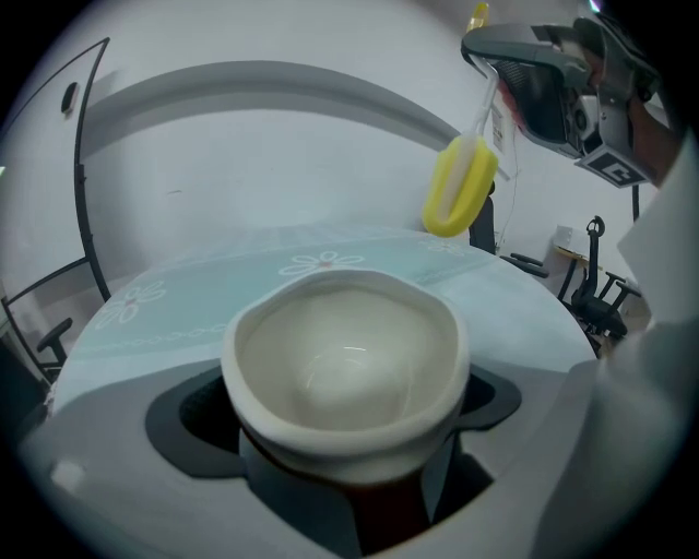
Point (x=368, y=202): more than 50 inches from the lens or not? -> No.
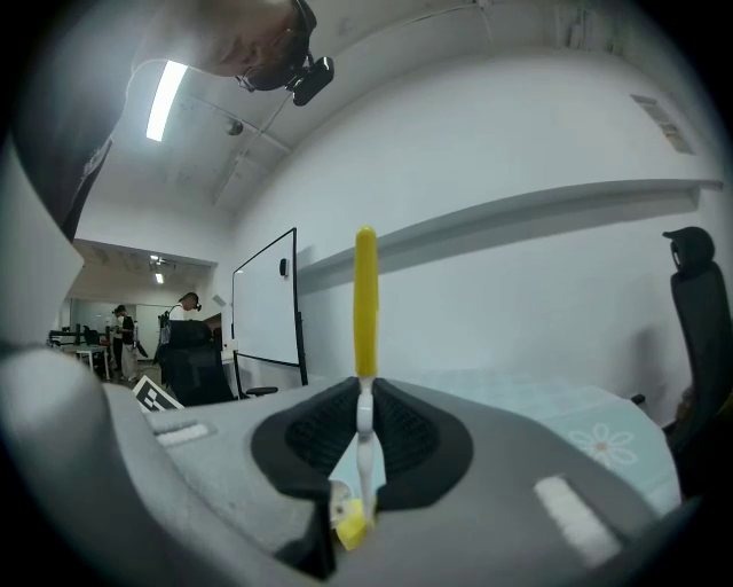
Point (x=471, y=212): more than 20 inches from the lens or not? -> Yes.
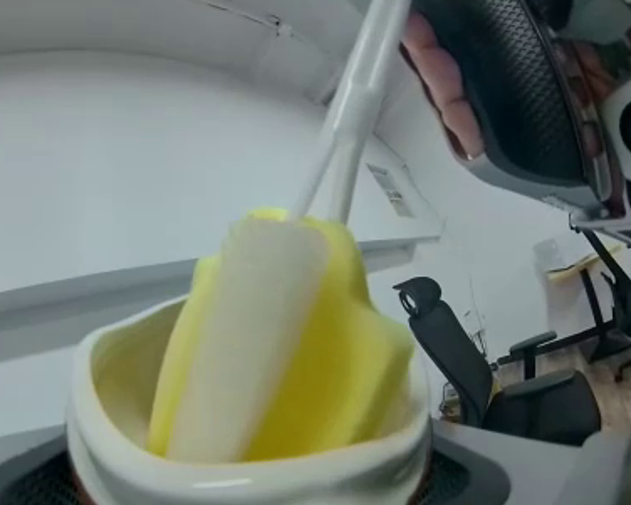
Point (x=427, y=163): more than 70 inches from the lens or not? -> Yes.
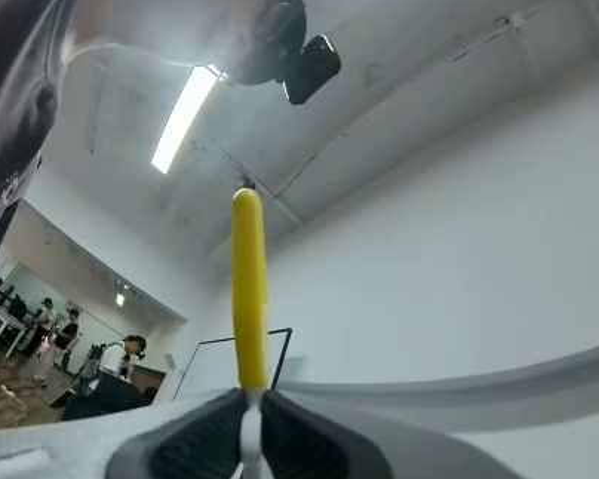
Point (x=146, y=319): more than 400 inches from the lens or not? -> No.
